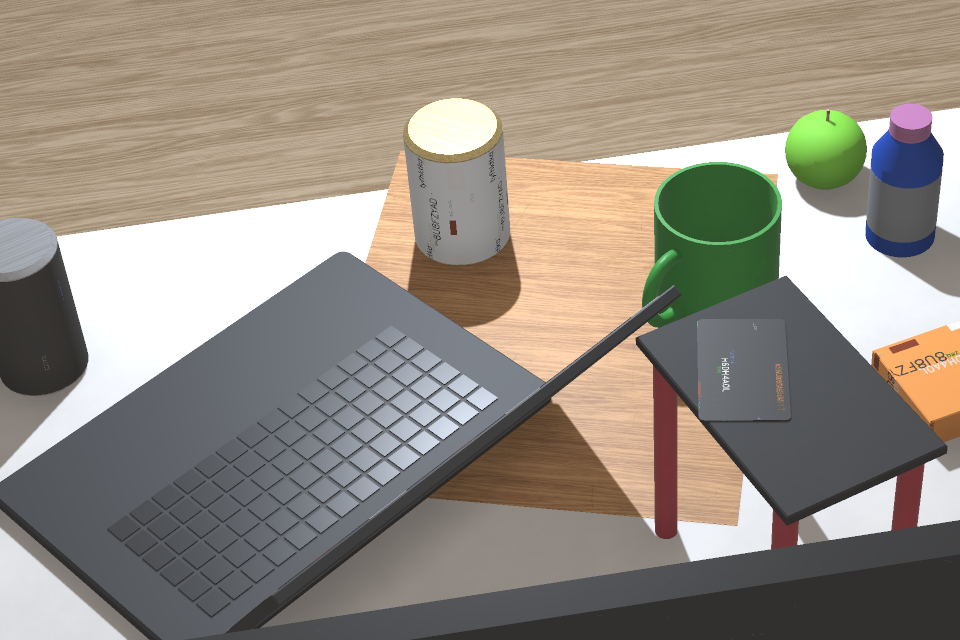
Prompt: I'm wondering how far the mug near 713,217 is from the spot at 738,131.
Response: 1.41 metres.

Prompt: Roughly how far is the can near 457,181 from the spot at 523,147 in the actual scene?
Response: 1.42 metres.

Prompt: Quick one: depth of the mug near 713,217?
Response: 1.57 metres.

